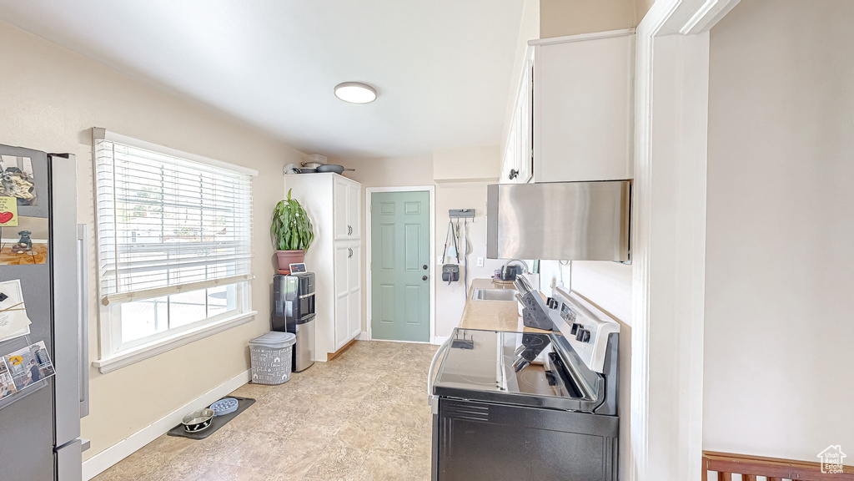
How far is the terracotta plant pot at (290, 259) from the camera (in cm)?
330.7
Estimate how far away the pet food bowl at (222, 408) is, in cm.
253.6
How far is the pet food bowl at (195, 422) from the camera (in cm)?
228.1
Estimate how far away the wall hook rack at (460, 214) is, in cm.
399.0
